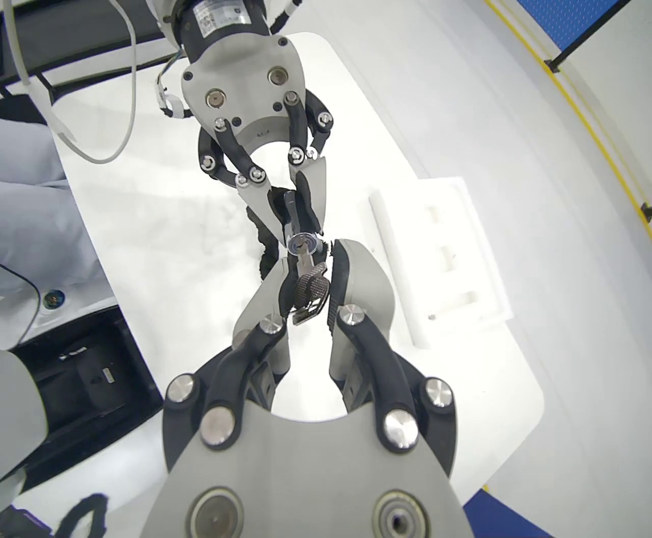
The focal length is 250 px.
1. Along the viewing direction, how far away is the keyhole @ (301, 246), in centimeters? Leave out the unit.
14.1
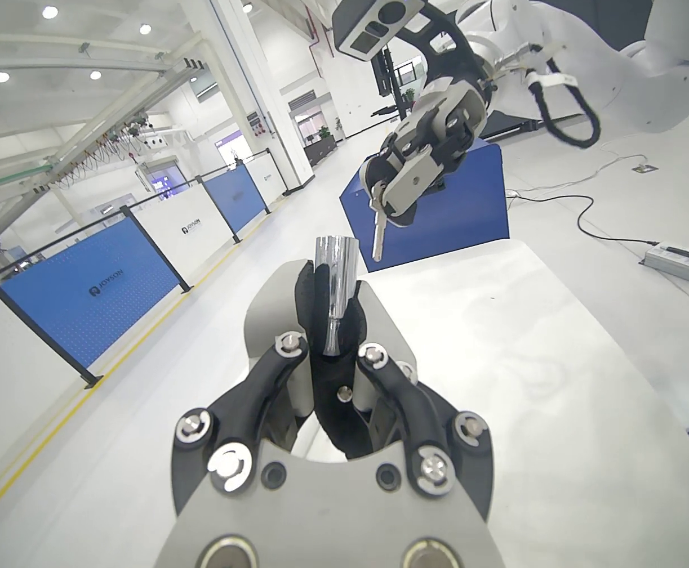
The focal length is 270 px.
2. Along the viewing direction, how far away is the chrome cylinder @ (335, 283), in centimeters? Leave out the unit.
11.0
